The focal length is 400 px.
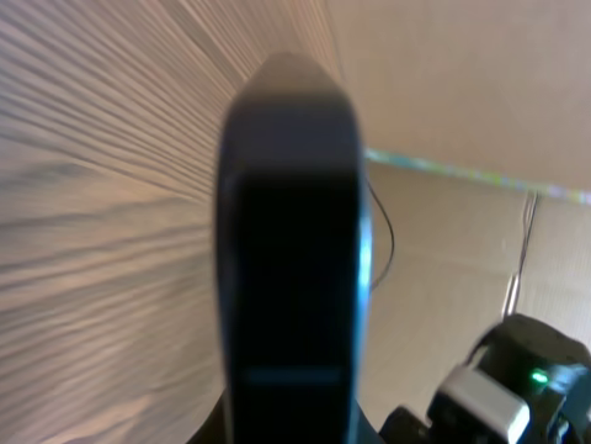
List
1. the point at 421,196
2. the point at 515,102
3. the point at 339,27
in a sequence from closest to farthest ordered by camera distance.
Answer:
the point at 339,27 < the point at 515,102 < the point at 421,196

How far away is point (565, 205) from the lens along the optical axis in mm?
974

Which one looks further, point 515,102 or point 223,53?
point 515,102

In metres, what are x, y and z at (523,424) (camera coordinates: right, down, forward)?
(0.121, 0.108, 0.212)

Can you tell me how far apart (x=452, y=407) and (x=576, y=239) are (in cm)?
95.2

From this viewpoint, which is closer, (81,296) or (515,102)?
(81,296)

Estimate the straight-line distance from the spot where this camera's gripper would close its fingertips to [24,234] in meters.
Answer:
0.109

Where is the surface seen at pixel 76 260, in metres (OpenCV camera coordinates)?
(-0.092, 0.016, 0.167)

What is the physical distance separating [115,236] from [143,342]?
76 millimetres

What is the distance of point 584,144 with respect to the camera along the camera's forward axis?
2.135ft

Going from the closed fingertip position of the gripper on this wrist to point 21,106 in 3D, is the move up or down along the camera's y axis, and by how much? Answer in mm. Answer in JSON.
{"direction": "up", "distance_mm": 72}

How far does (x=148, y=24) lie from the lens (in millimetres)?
178

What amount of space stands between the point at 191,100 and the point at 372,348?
37.31 inches

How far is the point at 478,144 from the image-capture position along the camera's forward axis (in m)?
0.761

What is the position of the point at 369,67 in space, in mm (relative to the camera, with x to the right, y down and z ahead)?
(105, -219, 568)

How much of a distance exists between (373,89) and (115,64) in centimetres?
53.2

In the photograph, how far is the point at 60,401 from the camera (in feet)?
0.576

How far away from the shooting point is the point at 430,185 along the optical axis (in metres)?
1.047

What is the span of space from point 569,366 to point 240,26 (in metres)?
0.310

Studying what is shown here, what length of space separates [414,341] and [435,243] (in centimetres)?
25.5

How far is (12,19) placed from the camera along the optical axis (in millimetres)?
120

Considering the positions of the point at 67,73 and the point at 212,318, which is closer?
the point at 67,73

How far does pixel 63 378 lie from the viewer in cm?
17.4

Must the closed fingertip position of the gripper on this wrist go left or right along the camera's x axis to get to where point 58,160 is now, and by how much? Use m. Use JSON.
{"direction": "left", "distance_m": 0.087}

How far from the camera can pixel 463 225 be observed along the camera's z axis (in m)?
1.022

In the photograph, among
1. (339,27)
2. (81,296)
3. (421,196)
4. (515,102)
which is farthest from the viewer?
(421,196)

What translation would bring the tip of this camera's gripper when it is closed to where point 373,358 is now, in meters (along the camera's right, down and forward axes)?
(0.205, 0.321, 0.948)
